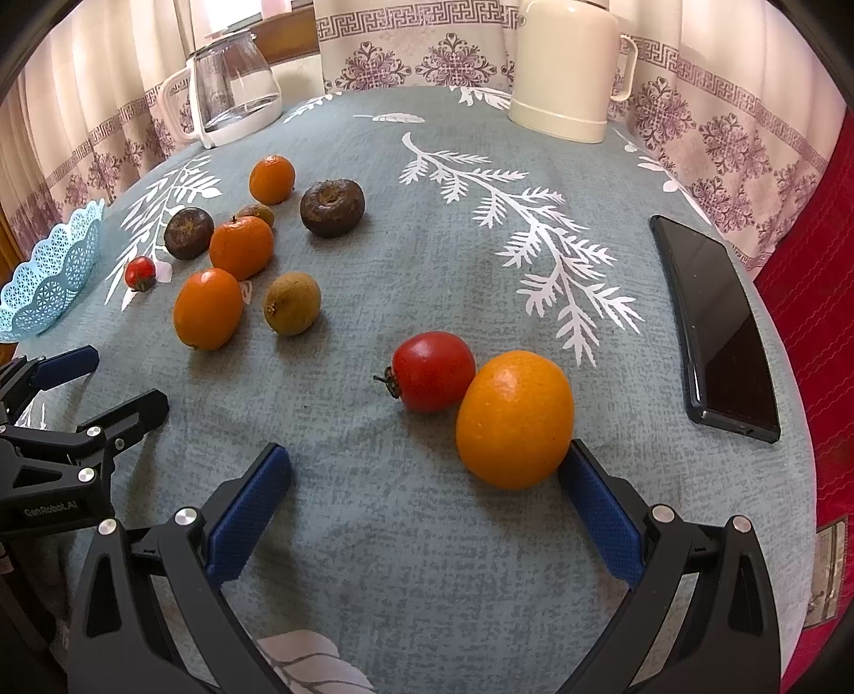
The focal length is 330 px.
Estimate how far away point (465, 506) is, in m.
0.098
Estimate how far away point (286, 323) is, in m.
0.133
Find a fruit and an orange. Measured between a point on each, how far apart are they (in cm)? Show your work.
Fruit: pixel (431, 372), depth ~ 10.7 cm
Orange: pixel (517, 410), depth ~ 8.5 cm
Difference across the image ~ 2.5 cm
Depth difference = 10.7 - 8.5 = 2.2 cm
Total distance = sqrt(difference across the image**2 + depth difference**2) = sqrt(2.5**2 + 2.2**2) = 3.3 cm
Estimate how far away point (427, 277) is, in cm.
15.9
